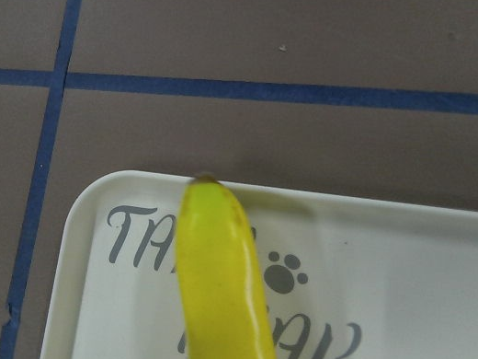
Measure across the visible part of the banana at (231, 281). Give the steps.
True size ≈ 3.2 cm
Endpoints: (179, 288), (260, 278)
Size in pixels = sqrt((260 - 179)^2 + (288 - 278)^2) = 82 px
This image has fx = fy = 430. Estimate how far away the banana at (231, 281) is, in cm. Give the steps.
Depth = focal length * true size / size in pixels = 430 * 3.2 / 82 = 16.8 cm
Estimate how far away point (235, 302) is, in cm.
15.3
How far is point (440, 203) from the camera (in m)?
0.192
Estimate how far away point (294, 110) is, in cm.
21.6
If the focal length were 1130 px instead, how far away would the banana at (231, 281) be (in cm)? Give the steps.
Depth = focal length * true size / size in pixels = 1130 * 3.2 / 82 = 44.1 cm
